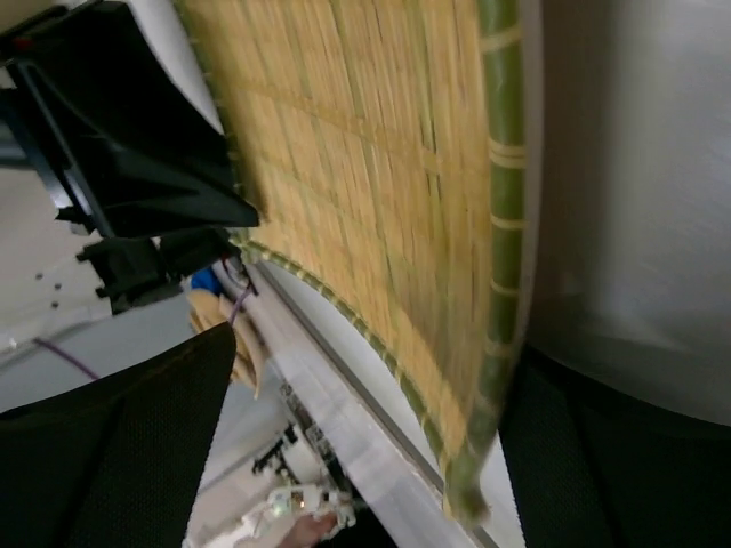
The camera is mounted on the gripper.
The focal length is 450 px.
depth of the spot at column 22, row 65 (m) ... 0.185
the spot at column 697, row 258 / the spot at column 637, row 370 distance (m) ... 0.035
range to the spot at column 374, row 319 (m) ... 0.207
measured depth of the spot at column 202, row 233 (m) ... 0.543
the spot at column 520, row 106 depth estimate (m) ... 0.075
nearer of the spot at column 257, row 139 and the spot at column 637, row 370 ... spot at column 637, row 370
